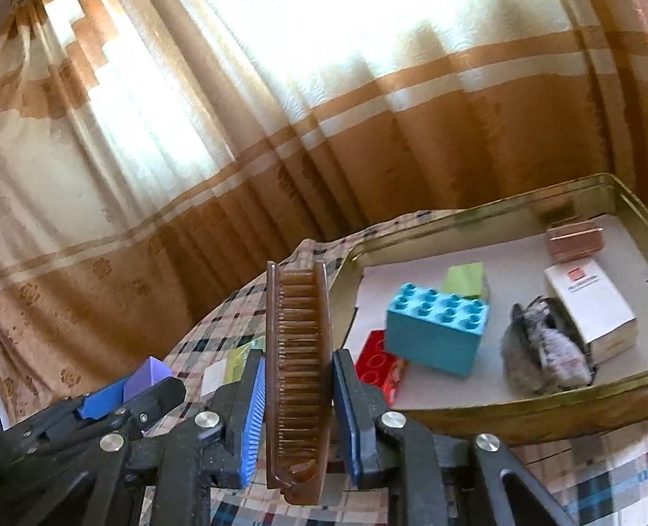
Q1. How far would I have to move to get from the spot at pixel (215, 174) to the spot at pixel (520, 392) in a straight line? (in cm) Say it as you would aloud.
A1. ninety-one centimetres

Q2. What is the depth value of the spot at pixel (317, 395)? (in cm) Say it as you would aloud.
A2. ten centimetres

Q3. In this picture, how far from the camera is the spot at pixel (376, 102)? (in cm) Say it as you would aloud.
A3. fifty-three centimetres

Q4. depth from camera for the spot at pixel (190, 235)
(in cm) Say it as you would aloud.
A4. one hundred twenty-one centimetres

Q5. Camera-to-spot at pixel (215, 174) range? (in cm) Say it as you would aloud.
A5. eighty-seven centimetres

Q6. From the camera's point of view, which is nearer: the spot at pixel (520, 392) or the spot at pixel (356, 340)?
A6. the spot at pixel (520, 392)

Q7. Tell me the distance from the viewpoint to the spot at pixel (81, 97). (in cm) Say it as you would aloud.
A7. ninety-seven centimetres

